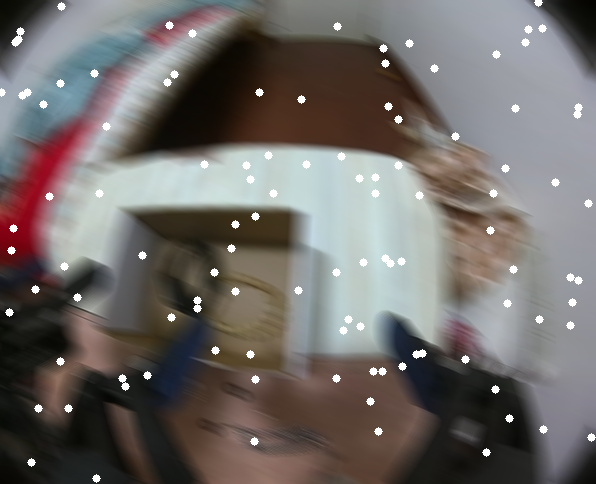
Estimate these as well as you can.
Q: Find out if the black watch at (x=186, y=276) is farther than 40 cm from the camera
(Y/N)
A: N
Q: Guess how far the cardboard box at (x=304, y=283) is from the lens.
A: around 15.0 cm
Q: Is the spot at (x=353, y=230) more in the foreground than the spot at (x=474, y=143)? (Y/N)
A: Y
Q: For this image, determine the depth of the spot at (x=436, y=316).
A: around 20.8 cm
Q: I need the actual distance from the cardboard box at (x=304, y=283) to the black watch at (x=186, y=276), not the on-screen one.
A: around 14.3 cm
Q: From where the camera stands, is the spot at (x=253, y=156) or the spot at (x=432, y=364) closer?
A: the spot at (x=432, y=364)
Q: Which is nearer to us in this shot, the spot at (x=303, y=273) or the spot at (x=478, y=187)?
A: the spot at (x=303, y=273)
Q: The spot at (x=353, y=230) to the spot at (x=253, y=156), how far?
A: around 15.9 cm
